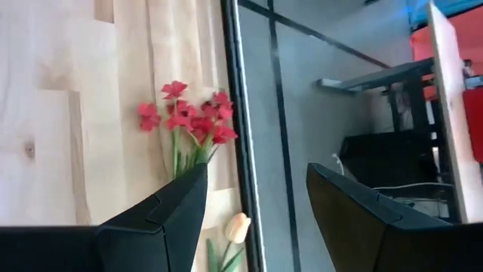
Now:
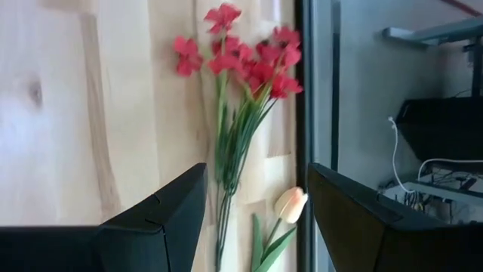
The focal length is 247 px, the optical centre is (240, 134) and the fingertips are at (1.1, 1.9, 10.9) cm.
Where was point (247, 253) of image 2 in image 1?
out of view
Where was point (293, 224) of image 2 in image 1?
[240, 244]
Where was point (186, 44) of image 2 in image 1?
[147, 108]
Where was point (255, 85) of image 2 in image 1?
[200, 136]
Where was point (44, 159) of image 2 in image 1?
[34, 199]
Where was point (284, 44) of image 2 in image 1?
[219, 106]
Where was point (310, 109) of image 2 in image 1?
[246, 150]
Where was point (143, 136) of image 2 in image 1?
[115, 178]
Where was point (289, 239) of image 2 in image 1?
[239, 259]
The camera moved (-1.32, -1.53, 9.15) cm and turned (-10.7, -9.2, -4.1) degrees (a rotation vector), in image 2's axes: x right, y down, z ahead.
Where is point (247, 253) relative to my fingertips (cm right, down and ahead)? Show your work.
Same point in image 1: out of view, so can't triangulate
Estimated depth ~ 31.0 cm
Right of the camera ~ 1.0 cm
Down from the camera ~ 15.1 cm
Offset = (right, down, depth) - fingertips = (1.0, 15.1, 31.0) - (1.1, 1.9, 10.9) = (-0.1, 13.2, 20.1) cm
Is that point where the fingertips would close? no
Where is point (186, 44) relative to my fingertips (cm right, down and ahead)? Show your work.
Same point in image 1: (147, 108)
Lens distortion: small
Corrected for the turn = (147, 108) rotated by (10.7, 9.2, 4.1) degrees = (191, 57)
Parallax in y = 57 - 44 = 13 px
Pixels from centre = 57 - 134 = -77 px
Depth = (focal length * move down - pixels from centre * move ahead) / parallax = (247 * (-1.53) - (-77) * 9.15) / 13 = (-377.91 - (-704.55)) / 13 = 326.64 / 13 = 25.1 cm
Right of the camera = (x - centre x) * depth / focal length = (186 - 240) * 25.1 / 247 = -5.5 cm
Down from the camera = (y - centre y) * depth / focal length = (44 - 134) * 25.1 / 247 = -9.1 cm
Offset = (right, down, depth) - fingertips = (-5.5, -9.1, 25.1) - (1.1, 1.9, 10.9) = (-6.6, -11.0, 14.2) cm
Is that point where the fingertips would close? no
